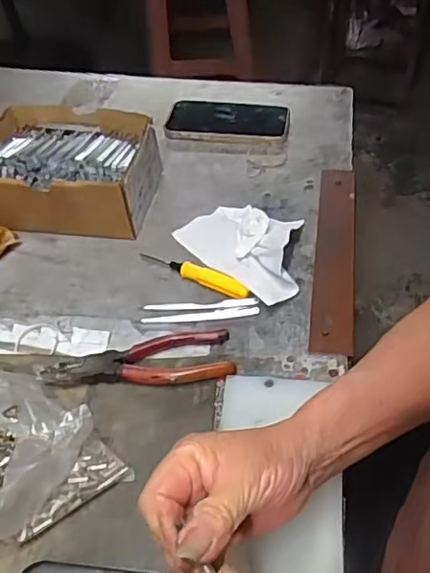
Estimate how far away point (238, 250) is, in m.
0.540
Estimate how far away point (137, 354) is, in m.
0.464
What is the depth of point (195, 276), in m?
0.534
